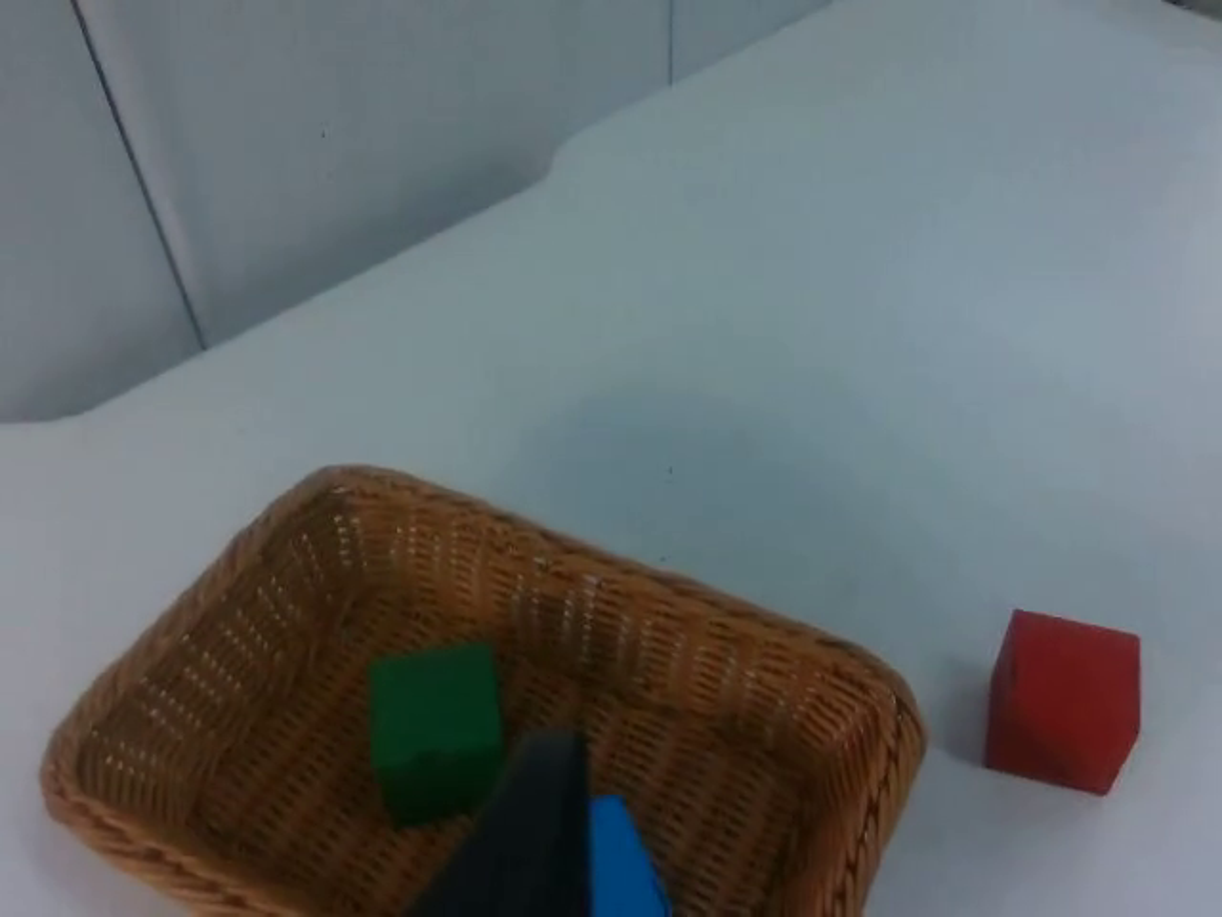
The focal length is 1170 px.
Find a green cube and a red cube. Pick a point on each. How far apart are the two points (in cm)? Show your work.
Green cube: pixel (436, 730), depth ≈ 44.3 cm
Red cube: pixel (1064, 702), depth ≈ 45.8 cm
Difference across the image ≈ 24.2 cm
Depth difference = 45.8 − 44.3 = 1.5 cm
Total distance = √(difference across the image² + depth difference²) = √(24.2² + 1.5²) = 24.2 cm
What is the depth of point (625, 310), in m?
0.713
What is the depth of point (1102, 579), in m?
0.558
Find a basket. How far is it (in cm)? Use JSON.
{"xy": [174, 660], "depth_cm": 47.8}
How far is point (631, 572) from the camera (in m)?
0.489
